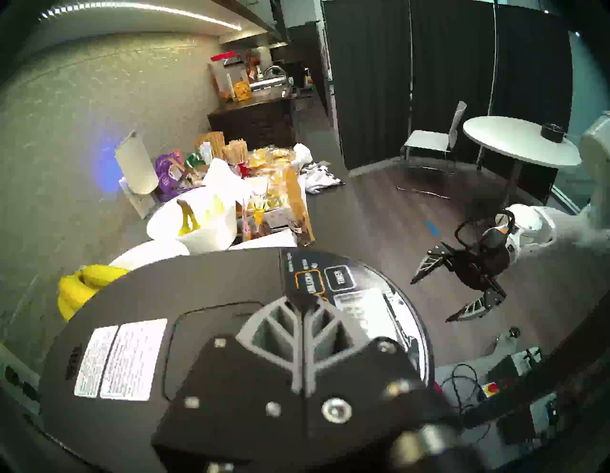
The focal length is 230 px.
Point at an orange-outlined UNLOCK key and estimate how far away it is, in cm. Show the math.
Location: (310, 280)
Edge pixels: (296, 285), (322, 281)
Span in pixels = √((322 - 296)² + (285 - 281)²) = 26 px
Real span ≈ 1.8 cm
Distance from the camera = focal length · real span / span in pixels = 230 · 1.8 / 26 = 15.9 cm
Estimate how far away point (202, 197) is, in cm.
63.7
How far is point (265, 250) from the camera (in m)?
0.189
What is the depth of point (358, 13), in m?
1.958
